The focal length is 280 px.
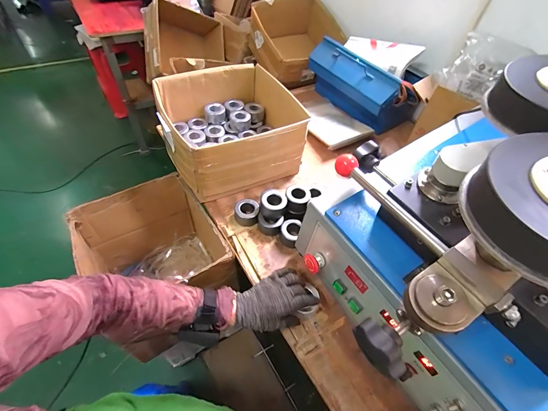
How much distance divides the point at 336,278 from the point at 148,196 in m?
0.545

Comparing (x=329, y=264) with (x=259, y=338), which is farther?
(x=259, y=338)

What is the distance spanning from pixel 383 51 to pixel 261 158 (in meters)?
0.638

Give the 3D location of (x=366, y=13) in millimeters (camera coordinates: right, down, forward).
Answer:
(389, -809, 1164)

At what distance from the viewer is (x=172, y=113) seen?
884 millimetres

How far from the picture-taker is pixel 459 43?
0.817 meters

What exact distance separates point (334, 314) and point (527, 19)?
85.0cm

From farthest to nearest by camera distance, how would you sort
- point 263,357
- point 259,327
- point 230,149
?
point 263,357
point 230,149
point 259,327

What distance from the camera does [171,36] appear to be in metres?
1.364

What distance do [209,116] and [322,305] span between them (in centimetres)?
63.3

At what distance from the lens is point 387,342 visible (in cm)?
29.3

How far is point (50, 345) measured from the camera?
11.09 inches

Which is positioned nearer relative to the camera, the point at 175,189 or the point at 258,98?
the point at 175,189

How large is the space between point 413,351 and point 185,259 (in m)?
0.725

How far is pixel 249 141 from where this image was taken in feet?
2.036

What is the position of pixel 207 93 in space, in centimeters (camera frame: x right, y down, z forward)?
(-21.2, -35.6, 88.2)

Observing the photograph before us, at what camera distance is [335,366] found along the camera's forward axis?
1.619ft

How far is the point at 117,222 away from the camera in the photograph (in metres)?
0.757

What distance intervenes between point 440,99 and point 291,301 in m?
0.688

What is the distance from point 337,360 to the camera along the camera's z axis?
502 mm

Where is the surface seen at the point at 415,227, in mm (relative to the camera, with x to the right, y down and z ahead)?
(166, 26, 323)

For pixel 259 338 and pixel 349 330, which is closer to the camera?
pixel 349 330

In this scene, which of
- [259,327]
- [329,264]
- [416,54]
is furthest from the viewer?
[416,54]
